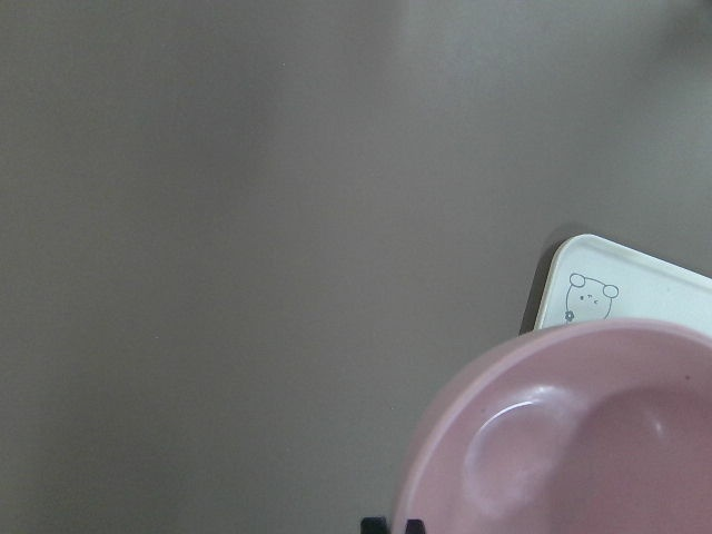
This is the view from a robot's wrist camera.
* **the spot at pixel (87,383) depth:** 34.5 cm.
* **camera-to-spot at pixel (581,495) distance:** 21.9 cm.
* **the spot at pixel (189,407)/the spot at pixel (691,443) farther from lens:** The spot at pixel (189,407).
